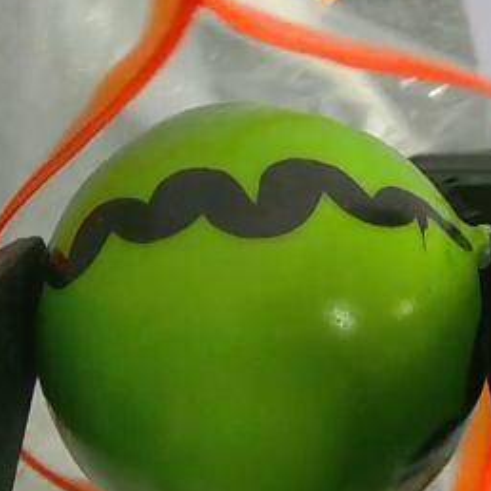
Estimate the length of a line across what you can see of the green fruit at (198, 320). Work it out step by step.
Actual span ≈ 6.8 cm
Edges: (45, 294), (466, 368)
Apparent span = √((466 − 45)² + (368 − 294)²) = 427 px
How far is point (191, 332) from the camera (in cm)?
10.4
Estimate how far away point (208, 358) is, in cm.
10.3
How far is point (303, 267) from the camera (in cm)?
10.6
